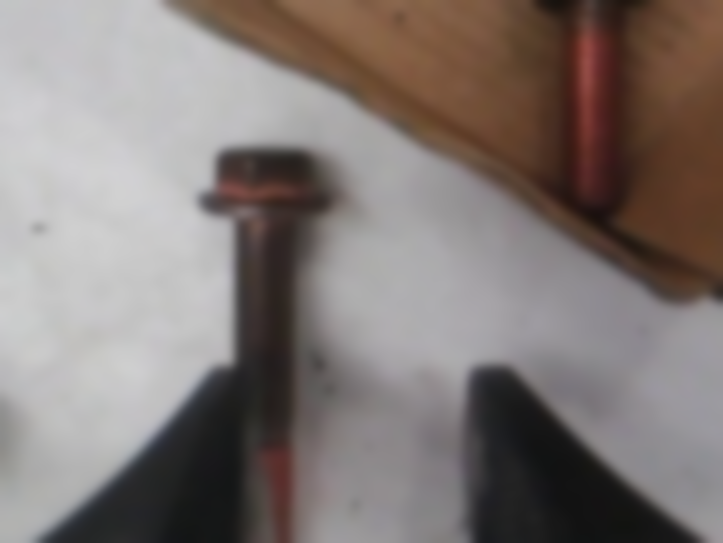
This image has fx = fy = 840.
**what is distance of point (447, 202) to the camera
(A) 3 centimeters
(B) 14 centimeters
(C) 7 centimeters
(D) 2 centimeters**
B

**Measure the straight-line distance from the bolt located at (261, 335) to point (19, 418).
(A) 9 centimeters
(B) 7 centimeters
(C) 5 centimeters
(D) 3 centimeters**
C

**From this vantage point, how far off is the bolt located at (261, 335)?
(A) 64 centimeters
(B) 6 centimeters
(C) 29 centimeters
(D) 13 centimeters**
D

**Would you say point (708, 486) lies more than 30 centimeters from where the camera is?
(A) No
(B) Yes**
A

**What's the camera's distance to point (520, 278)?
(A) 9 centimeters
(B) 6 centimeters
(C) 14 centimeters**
C

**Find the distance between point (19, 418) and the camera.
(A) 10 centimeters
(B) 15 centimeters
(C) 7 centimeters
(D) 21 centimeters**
B

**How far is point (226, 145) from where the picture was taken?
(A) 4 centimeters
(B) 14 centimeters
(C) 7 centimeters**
B

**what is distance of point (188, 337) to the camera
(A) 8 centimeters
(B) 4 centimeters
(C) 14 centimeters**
C

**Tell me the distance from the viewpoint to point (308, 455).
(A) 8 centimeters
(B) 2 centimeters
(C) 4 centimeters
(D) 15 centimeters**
D

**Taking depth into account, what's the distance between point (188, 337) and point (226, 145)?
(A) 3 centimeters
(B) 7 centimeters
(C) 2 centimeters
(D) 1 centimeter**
A

